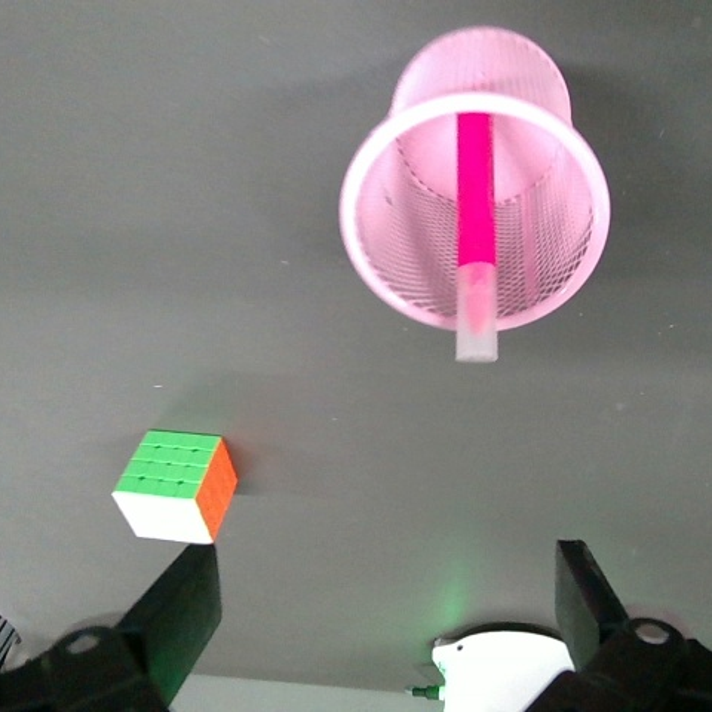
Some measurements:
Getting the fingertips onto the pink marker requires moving 29 millimetres right, 142 millimetres up and 64 millimetres forward.
